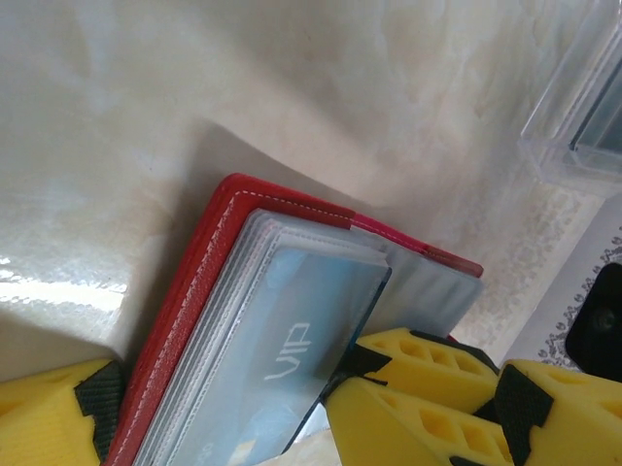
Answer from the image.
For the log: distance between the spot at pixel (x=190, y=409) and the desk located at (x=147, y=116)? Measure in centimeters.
7.2

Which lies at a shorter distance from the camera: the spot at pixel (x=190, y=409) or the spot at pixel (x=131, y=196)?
spot at pixel (x=131, y=196)

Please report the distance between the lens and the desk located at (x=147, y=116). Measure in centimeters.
7.1

